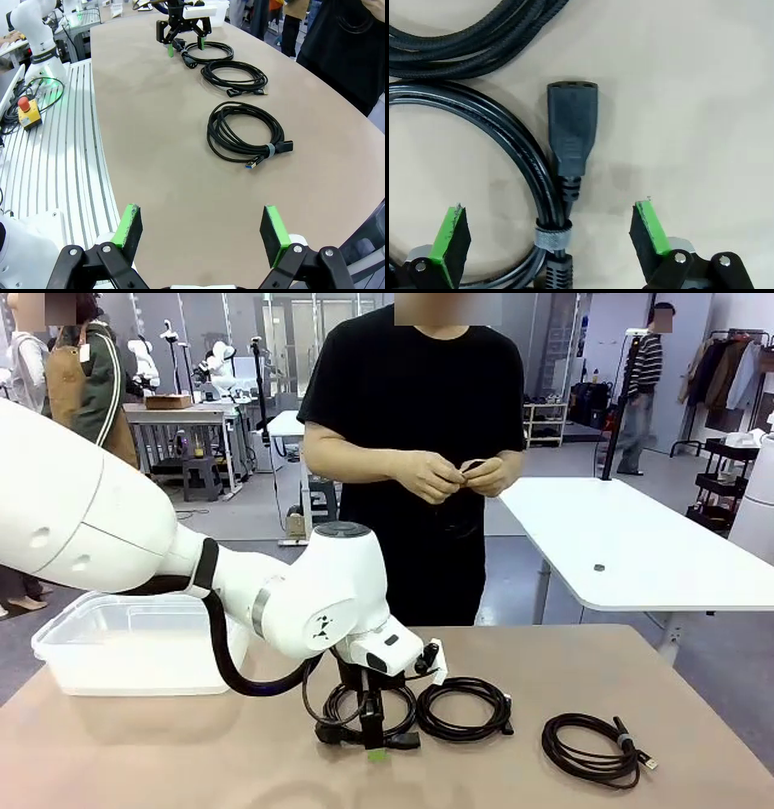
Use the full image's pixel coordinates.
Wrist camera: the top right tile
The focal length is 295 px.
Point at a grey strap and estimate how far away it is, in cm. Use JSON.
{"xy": [553, 238], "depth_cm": 14.1}
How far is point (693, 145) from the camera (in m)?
0.15
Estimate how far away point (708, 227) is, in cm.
16.2
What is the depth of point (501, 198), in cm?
15.9
